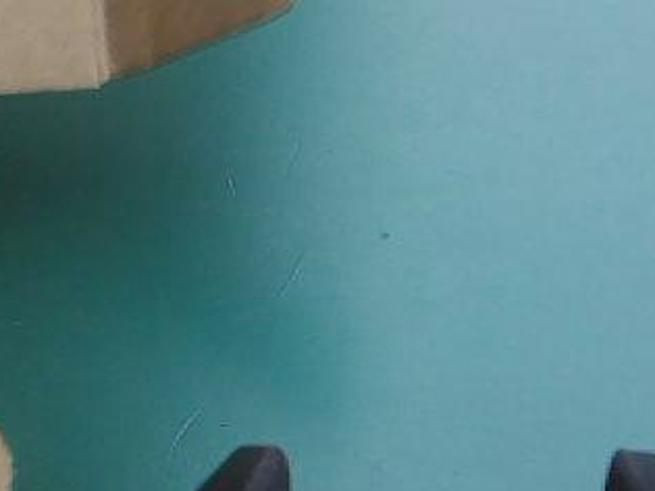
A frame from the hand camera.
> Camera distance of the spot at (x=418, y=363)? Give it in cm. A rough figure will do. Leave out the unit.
39
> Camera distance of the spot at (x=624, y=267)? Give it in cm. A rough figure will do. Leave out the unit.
42
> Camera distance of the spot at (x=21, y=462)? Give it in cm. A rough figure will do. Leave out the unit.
38
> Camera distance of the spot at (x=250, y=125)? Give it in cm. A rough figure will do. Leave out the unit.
48
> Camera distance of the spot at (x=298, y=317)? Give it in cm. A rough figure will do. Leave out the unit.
41
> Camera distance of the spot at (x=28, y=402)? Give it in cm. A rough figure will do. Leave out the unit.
39
